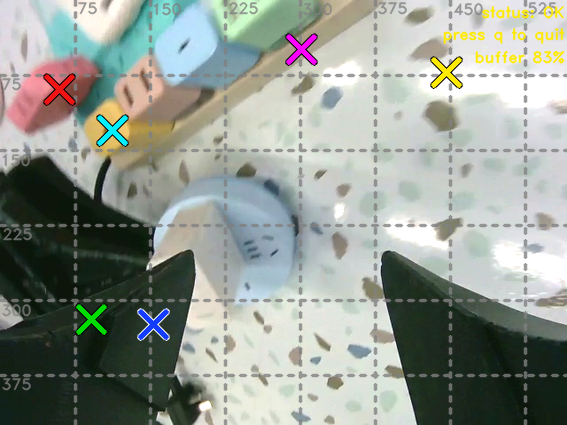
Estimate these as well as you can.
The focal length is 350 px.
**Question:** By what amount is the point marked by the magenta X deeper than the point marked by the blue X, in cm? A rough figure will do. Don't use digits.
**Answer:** Eleven centimetres

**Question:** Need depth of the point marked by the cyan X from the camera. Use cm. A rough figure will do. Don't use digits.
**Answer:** Twenty-three centimetres

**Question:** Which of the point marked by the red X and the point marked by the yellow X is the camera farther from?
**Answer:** The point marked by the red X

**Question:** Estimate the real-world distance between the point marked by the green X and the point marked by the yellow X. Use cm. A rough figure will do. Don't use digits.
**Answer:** Twenty-one centimetres

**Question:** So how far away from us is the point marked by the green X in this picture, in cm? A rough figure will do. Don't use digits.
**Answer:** Eight centimetres

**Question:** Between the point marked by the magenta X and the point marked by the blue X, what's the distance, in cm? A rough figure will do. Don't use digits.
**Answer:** Nineteen centimetres

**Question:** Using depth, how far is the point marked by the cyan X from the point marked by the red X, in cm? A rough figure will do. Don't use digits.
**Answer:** Six centimetres

